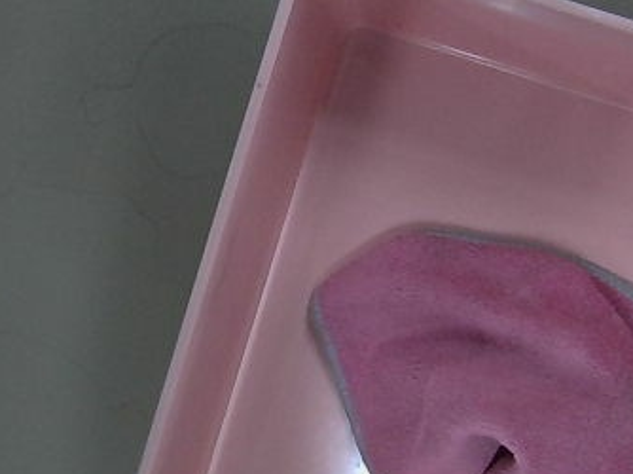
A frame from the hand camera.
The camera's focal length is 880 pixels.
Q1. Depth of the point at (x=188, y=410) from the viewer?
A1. 0.33 m

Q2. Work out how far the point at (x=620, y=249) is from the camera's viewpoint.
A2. 0.38 m

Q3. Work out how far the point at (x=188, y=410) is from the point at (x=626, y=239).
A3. 0.20 m

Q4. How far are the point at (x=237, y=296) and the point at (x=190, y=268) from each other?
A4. 0.06 m

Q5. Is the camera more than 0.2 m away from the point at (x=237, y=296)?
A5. Yes

